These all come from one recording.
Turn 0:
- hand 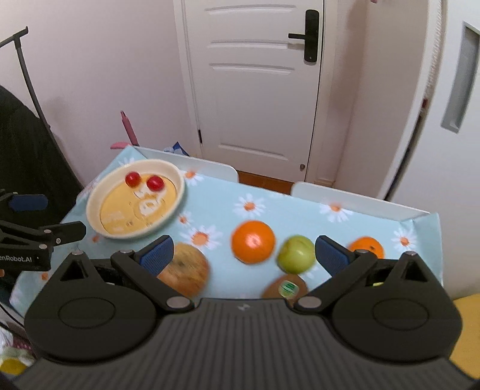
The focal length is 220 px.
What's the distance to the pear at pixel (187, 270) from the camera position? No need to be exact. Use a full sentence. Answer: Measured from the camera, the pear at pixel (187, 270) is 243 mm away.
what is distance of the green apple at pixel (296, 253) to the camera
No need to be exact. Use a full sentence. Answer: The distance from the camera to the green apple at pixel (296, 253) comes out to 269 mm.
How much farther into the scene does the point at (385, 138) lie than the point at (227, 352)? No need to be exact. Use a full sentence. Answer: The point at (385, 138) is more remote from the camera than the point at (227, 352) by 378 mm.
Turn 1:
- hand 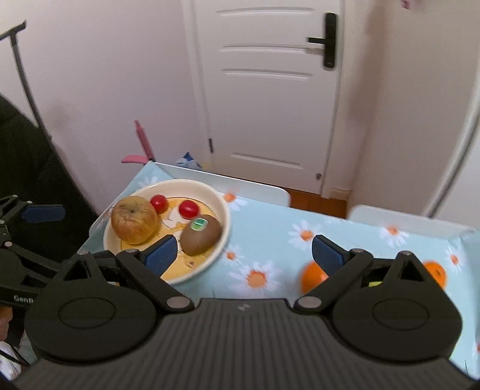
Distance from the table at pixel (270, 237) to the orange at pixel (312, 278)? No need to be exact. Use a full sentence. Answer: Going straight from the orange at pixel (312, 278) to the table at pixel (270, 237) covers 108 mm.
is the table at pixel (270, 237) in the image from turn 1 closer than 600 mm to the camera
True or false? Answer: true
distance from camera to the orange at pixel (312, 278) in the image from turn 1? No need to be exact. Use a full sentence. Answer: Along the camera's viewing axis, the orange at pixel (312, 278) in the image from turn 1 is 229 mm out.
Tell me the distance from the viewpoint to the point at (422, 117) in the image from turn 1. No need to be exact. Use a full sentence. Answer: The point at (422, 117) in the image from turn 1 appears at a camera distance of 385 mm.
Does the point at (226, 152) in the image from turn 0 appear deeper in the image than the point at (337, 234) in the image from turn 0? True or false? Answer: true
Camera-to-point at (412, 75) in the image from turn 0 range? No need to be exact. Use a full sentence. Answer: The point at (412, 75) in the image from turn 0 sits 262 mm from the camera.
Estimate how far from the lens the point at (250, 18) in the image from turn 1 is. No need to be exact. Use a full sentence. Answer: The depth of the point at (250, 18) in the image from turn 1 is 883 mm.
